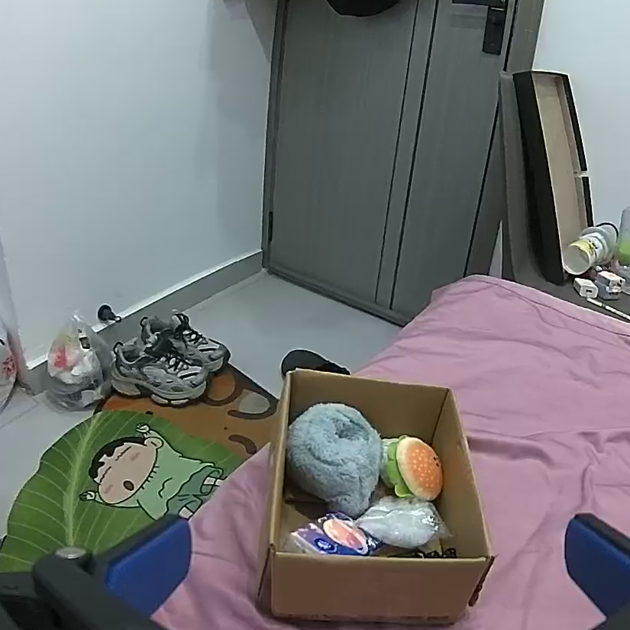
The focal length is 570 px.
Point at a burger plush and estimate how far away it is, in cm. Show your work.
Pixel: (409, 462)
Edges: (411, 497), (413, 437)
Span in the image = √((413 − 411)² + (497 − 437)²) = 60 px
True span ≈ 5.4 cm
Depth = focal length × true span ÷ span in the image = 570 × 5.4 ÷ 60 = 51.3 cm
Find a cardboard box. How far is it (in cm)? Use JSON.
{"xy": [299, 586], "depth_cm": 38.5}
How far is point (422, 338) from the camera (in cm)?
77.4
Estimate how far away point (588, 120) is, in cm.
120.5
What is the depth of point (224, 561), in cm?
44.6
